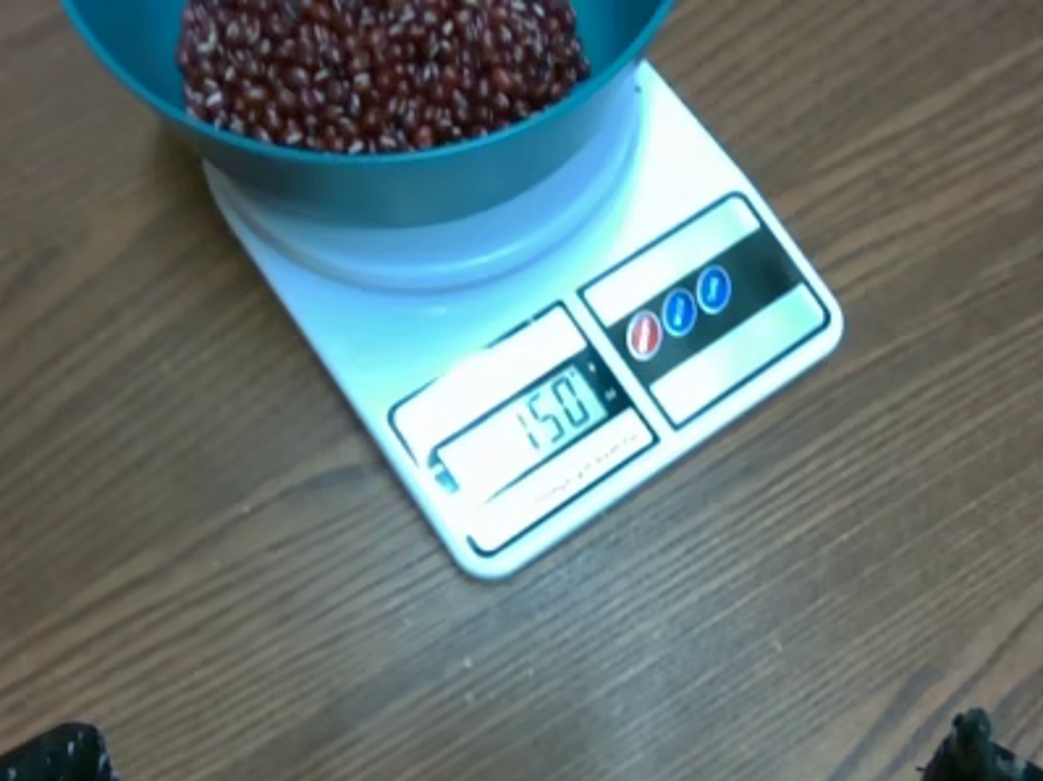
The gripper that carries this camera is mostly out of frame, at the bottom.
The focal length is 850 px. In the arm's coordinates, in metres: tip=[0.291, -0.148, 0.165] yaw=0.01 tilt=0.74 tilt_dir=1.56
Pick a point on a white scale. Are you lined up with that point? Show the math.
White scale: pixel (549, 336)
Spot straight below the gripper: (517, 740)
Error right in the image ≈ 0.008 m
Error up in the image ≈ 0.123 m
Image right, in the arm's axes = (cos(yaw), sin(yaw)) = (cos(0.01), sin(0.01)) = (1.000, 0.010)
Image up, in the arm's axes = (-sin(yaw), cos(yaw)) = (-0.010, 1.000)
Move = error right × image right + error up × image up = 0.008 × (1.000, 0.010) + 0.123 × (-0.010, 1.000) = (0.007, 0.123) m
New position = tip + move = (0.291, -0.148) + (0.007, 0.123) = (0.298, -0.025) m
Distance to move = √(0.007² + 0.123²) = 0.123 m
Lined up (within 0.02 m)? 0.123 ≥ 0.02, so no
